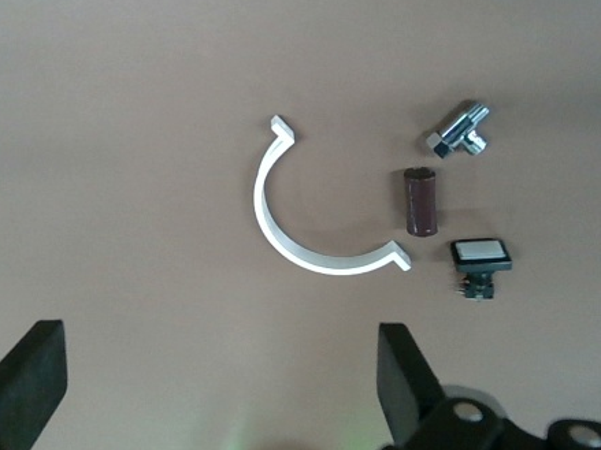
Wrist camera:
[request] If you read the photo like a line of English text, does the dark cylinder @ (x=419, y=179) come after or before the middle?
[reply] after
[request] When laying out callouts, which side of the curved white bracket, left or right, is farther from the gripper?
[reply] right
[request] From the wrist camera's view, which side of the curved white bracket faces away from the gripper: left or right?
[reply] right
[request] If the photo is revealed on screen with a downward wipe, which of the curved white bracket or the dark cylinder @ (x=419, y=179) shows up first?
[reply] the dark cylinder
